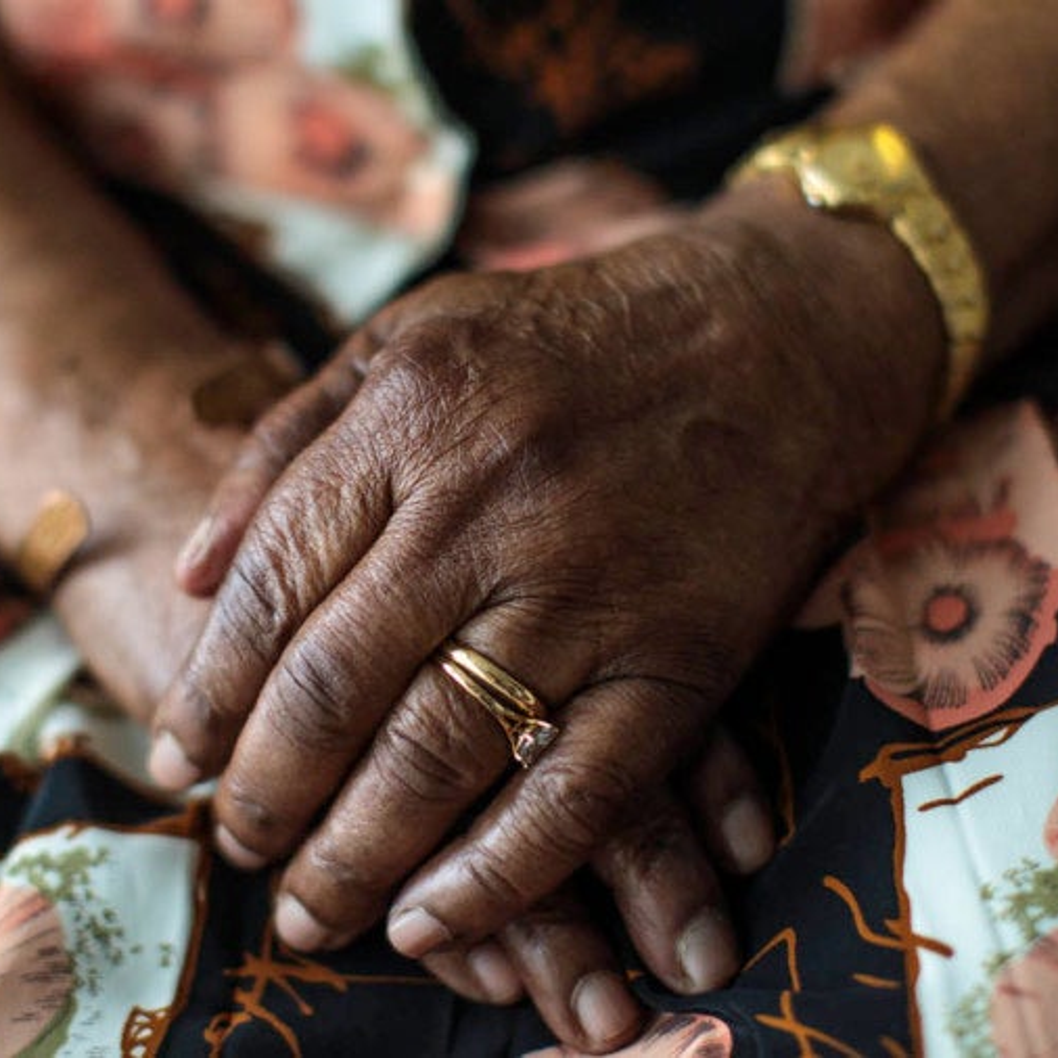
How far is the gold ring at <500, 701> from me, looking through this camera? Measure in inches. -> 13.7in
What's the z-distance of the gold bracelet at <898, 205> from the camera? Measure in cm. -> 39.6cm
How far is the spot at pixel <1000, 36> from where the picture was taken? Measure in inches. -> 16.5in
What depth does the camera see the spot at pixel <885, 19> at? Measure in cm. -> 44.9cm
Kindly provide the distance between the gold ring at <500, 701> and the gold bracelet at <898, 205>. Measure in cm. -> 13.8cm
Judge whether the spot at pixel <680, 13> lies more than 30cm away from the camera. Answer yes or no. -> Yes
